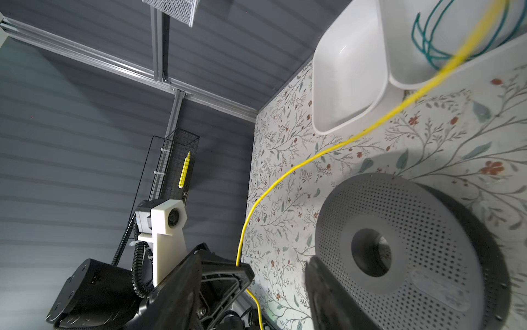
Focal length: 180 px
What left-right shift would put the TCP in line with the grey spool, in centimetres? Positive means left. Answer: -18.0
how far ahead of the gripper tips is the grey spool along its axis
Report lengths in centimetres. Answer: 5.0
